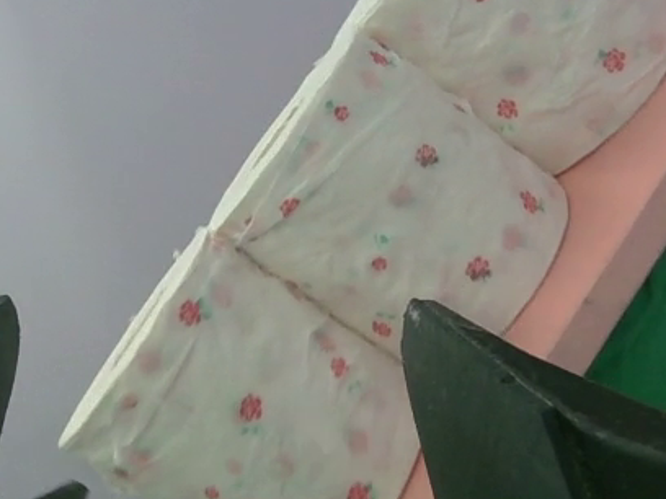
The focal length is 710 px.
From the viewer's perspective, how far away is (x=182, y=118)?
617 millimetres

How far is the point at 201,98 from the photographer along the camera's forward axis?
0.618 m

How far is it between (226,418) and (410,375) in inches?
4.94

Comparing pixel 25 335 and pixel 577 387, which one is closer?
pixel 577 387

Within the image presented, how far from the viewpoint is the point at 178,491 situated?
0.265m

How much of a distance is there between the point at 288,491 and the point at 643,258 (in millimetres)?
152

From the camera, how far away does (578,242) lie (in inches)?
11.18

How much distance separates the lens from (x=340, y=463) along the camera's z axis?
266mm

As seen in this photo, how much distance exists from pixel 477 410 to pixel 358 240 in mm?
165

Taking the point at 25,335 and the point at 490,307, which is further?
the point at 25,335

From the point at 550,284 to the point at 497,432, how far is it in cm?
18.4

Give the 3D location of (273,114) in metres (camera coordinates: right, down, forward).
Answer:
(-0.055, -0.120, 0.630)

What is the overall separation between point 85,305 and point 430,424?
547mm

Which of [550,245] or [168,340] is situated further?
[550,245]

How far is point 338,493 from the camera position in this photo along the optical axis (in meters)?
0.267

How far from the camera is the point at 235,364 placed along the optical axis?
257 mm

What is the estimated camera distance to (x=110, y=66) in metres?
0.602

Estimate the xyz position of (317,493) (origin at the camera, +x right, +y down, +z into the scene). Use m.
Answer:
(-0.007, 0.089, 0.265)

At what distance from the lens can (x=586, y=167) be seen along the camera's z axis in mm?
315

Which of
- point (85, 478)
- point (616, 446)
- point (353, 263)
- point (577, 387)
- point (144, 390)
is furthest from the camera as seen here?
point (85, 478)

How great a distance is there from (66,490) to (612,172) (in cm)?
35.6

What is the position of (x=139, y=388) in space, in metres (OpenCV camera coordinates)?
(-0.070, 0.050, 0.250)

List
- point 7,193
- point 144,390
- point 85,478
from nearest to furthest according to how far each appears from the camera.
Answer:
point 144,390, point 7,193, point 85,478
